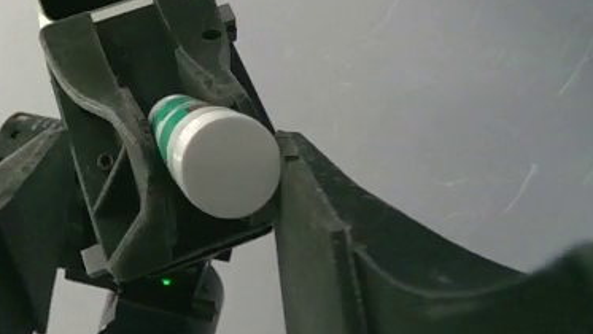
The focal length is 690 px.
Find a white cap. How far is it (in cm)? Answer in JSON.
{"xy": [223, 159], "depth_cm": 13.0}
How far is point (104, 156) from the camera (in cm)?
24.4
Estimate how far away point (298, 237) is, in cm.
10.5
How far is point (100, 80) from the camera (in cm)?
23.5
